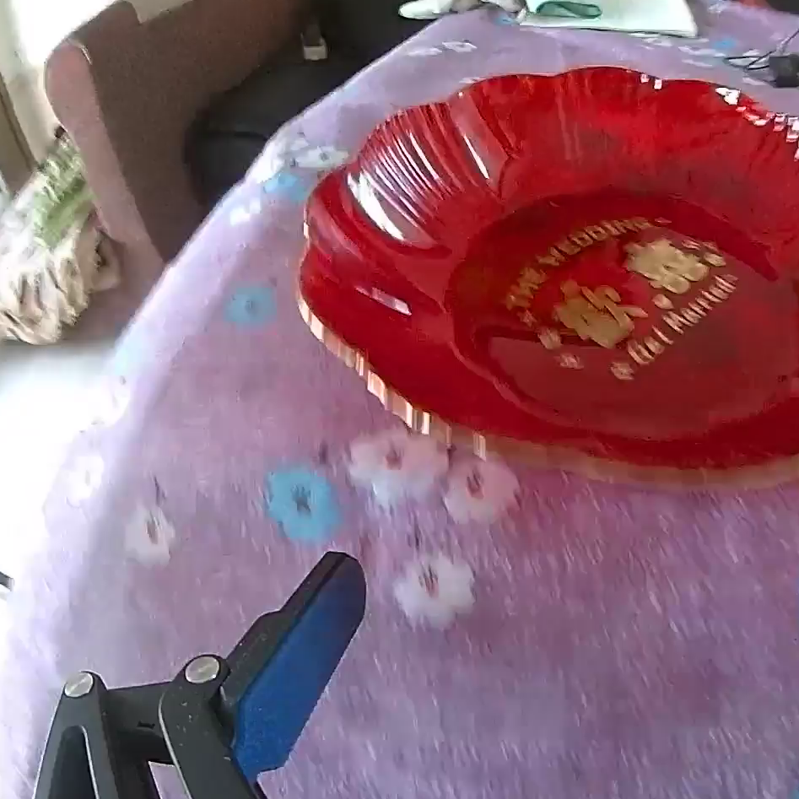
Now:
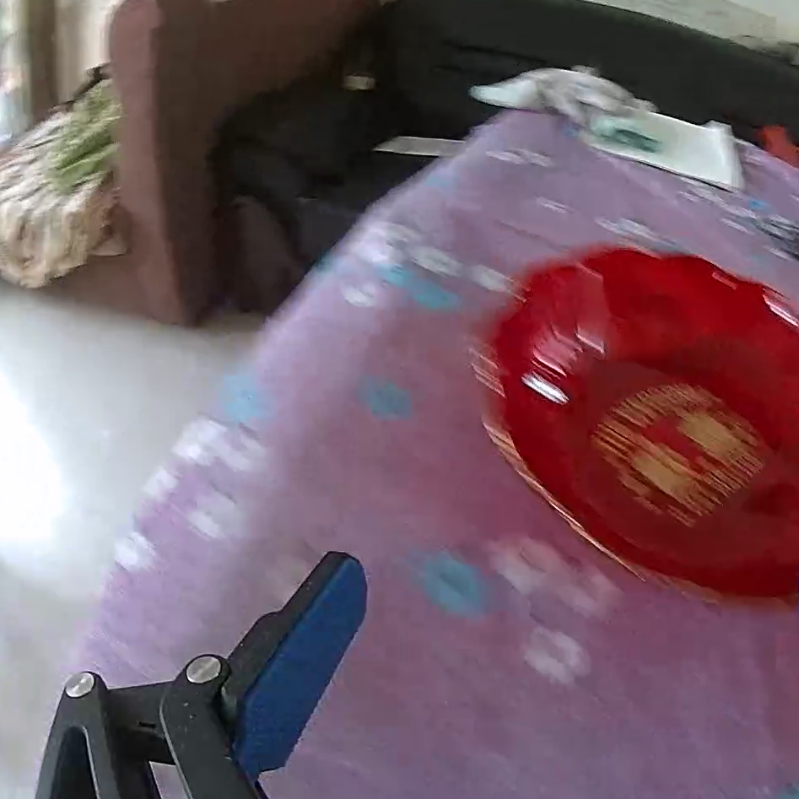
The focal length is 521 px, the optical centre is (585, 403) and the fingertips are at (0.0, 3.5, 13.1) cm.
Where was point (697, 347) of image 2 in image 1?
[631, 169]
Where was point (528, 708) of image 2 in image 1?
[397, 666]
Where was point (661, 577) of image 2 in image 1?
[592, 461]
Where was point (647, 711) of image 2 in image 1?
[572, 664]
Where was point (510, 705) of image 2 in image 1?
[371, 663]
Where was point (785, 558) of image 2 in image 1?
[785, 412]
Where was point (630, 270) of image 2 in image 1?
[515, 95]
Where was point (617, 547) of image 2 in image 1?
[521, 432]
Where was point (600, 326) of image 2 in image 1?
[486, 168]
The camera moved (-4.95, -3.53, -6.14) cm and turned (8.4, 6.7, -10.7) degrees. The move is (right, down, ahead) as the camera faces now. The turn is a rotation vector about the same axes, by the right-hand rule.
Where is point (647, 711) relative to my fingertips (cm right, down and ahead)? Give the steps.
In image 1: (572, 664)
Lens distortion: significant, but it mostly cancels in the depth
Corrected for the turn = (572, 664) rotated by (-8.4, -6.7, 10.7) degrees = (445, 759)
Disparity in x = 445 − 647 = -202 px
Pixels from centre = 445 − 585 = -140 px
Depth = (focal length × move right − pixels from centre × move ahead) / disparity = (521 × (-4.95) − (-140) × (-6.14)) / (-202) = (-2578.95 − 859.6) / (-202) = -3438.55 / (-202) = 17.0 cm
Right of the camera ≈ 2.3 cm
Down from the camera ≈ 11.6 cm
Offset = (right, down, depth) − fingertips = (2.3, 11.6, 17.0) − (0.0, 3.5, 13.1) = (2.3, 8.1, 3.9) cm
Between the fingers? no
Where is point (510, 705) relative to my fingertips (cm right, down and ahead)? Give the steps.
In image 1: (371, 663)
Lens distortion: too large to triangulate
Depth ≈ 15.0 cm
Right of the camera ≈ -2.5 cm
Down from the camera ≈ 10.0 cm
Offset = (right, down, depth) − fingertips = (-2.5, 10.0, 15.0) − (0.0, 3.5, 13.1) = (-2.5, 6.5, 1.9) cm
Between the fingers? no
